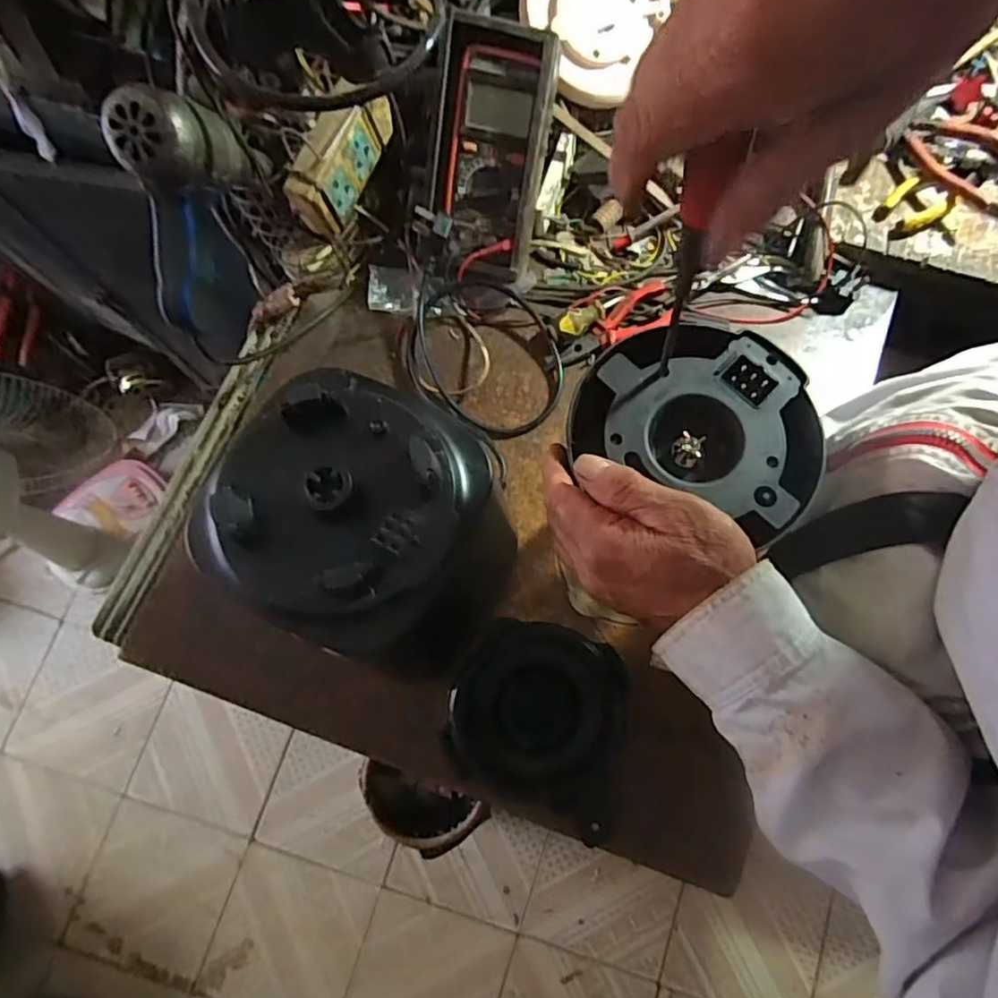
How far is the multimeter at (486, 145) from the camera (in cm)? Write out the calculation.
Opposite edges: (481, 15), (454, 266)
Physical size: about 23.9 cm
Size in pixels = sqrt((481 - 454)^2 + (266 - 15)^2) = 252 px
Focal length: about 600 px
Depth = focal length * physical size / size in pixels = 600 * 23.9 / 252 = 56.9 cm
